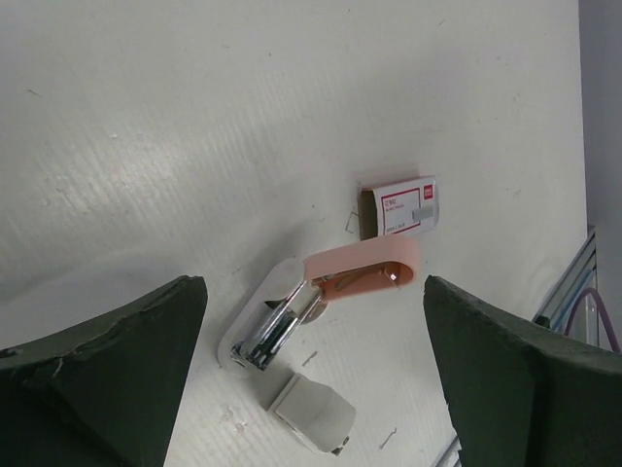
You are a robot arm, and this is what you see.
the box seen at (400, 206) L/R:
Right.
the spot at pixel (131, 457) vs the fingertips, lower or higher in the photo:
Lower.
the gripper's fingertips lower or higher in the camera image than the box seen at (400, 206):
Lower.
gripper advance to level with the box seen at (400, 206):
9.4 cm.
